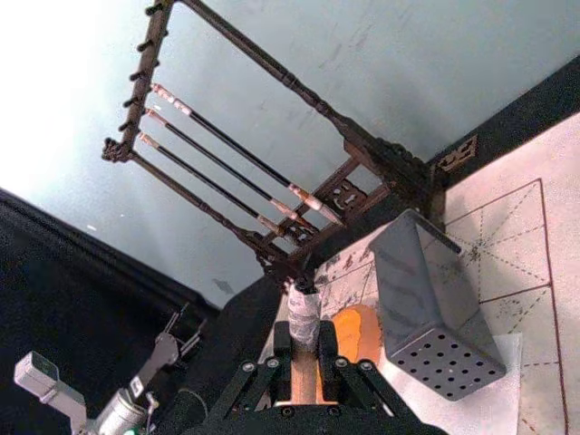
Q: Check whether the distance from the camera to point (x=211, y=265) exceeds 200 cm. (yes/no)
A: No.
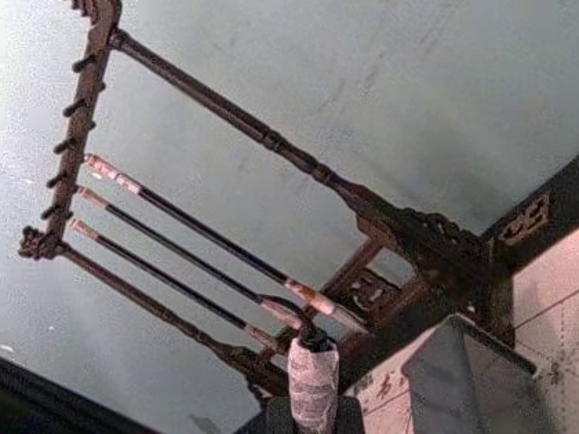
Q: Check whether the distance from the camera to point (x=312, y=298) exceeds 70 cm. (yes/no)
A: No.
